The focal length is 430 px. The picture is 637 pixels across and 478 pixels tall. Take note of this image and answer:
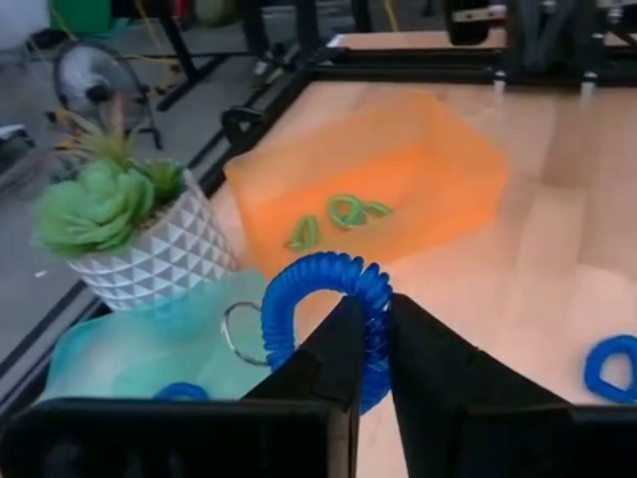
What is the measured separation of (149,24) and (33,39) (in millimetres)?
1899

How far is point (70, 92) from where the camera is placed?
7.757 ft

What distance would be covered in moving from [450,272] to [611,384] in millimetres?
150

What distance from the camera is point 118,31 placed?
3847 millimetres

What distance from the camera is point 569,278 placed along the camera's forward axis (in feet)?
1.199

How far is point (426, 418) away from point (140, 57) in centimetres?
387.8

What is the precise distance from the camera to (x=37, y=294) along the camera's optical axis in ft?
5.981

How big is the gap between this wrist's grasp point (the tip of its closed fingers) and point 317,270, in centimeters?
1.7

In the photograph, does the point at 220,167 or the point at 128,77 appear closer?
the point at 220,167

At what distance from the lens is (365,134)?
52.9cm

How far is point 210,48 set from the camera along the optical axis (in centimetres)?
322.0

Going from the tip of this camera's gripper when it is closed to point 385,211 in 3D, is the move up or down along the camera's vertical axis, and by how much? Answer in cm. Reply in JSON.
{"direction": "up", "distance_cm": 4.9}

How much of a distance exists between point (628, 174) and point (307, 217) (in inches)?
13.17

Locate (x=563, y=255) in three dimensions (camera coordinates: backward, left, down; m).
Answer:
(-0.383, -0.221, 0.015)

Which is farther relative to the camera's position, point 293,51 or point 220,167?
point 293,51

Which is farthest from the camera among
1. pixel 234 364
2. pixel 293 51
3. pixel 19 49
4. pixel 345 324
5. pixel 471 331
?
pixel 19 49

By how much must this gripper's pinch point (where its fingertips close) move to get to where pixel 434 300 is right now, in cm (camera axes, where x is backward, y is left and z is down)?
(-27.1, -9.2, 3.5)

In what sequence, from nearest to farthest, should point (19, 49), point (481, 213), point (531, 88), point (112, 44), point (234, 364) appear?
point (234, 364) < point (481, 213) < point (531, 88) < point (112, 44) < point (19, 49)

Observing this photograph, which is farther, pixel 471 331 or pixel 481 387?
pixel 471 331

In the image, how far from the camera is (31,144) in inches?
111.22

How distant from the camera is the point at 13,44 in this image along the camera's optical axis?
396.3 centimetres

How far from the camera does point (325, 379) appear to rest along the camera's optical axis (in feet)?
0.208

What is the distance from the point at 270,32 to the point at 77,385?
290.5 centimetres

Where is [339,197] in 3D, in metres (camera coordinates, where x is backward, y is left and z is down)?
(-0.483, -0.023, -0.047)

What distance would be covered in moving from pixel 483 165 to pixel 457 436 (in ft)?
1.356

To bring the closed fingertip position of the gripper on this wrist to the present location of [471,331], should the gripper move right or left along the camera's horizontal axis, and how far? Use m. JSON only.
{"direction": "right", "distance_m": 0.116}

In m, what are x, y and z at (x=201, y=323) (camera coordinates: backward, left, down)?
(-0.407, 0.111, 0.080)
